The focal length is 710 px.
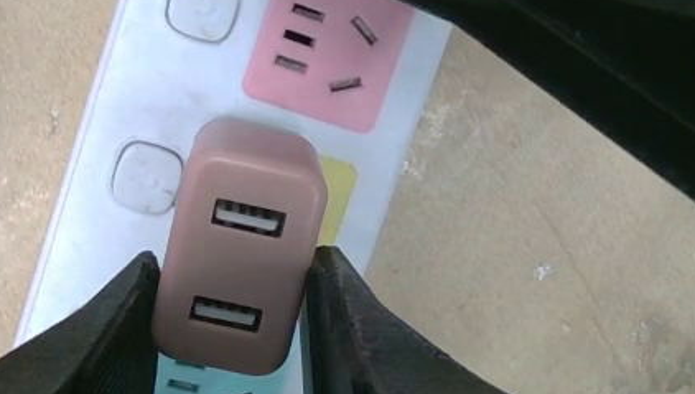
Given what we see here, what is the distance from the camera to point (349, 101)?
17.1 cm

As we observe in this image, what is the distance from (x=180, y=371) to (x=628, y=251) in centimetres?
14.6

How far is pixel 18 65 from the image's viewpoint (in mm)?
175

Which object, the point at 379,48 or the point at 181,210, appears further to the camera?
the point at 379,48

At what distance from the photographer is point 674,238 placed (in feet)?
0.787

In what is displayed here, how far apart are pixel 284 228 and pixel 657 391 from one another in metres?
0.181

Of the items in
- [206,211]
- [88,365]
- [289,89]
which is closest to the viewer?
[88,365]

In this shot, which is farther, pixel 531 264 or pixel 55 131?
pixel 531 264

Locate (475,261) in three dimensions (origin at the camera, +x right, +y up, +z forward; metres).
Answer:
(0.038, -0.019, 0.223)

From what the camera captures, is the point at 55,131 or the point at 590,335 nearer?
the point at 55,131

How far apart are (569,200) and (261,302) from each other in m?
0.131

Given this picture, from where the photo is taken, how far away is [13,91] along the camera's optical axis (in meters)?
0.176

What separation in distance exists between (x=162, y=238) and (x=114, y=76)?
0.039 meters

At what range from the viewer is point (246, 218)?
0.408 feet

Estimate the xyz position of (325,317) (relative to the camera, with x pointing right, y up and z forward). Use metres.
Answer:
(-0.004, -0.019, 0.114)

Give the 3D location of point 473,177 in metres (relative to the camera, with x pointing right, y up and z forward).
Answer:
(0.037, 0.006, 0.216)

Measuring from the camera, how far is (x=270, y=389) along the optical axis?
0.604ft

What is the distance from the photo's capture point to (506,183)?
0.220 m

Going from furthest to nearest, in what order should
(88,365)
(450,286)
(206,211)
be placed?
(450,286)
(206,211)
(88,365)

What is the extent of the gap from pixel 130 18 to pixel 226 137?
42 millimetres

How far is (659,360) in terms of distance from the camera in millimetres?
250

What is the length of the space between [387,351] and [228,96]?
3.33 inches

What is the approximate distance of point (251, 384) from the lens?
0.598ft
